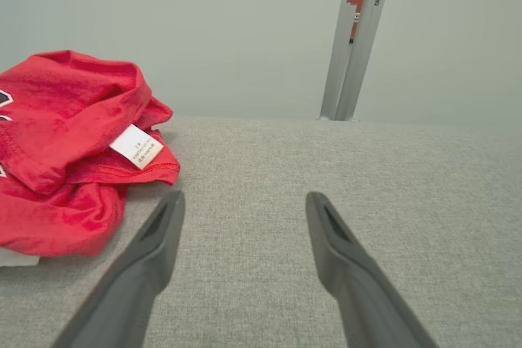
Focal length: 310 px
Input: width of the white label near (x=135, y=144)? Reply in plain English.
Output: My estimate is 30 mm.
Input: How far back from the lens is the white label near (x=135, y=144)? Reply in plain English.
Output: 234 mm.
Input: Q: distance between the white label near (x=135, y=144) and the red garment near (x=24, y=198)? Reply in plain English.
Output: Looks like 82 mm.
